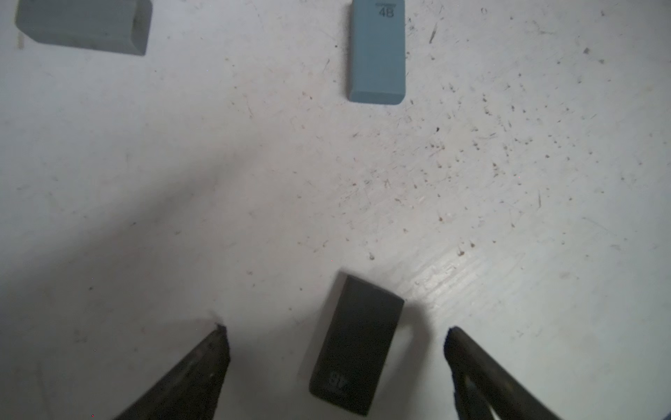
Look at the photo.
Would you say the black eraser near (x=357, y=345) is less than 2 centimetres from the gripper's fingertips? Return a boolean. true
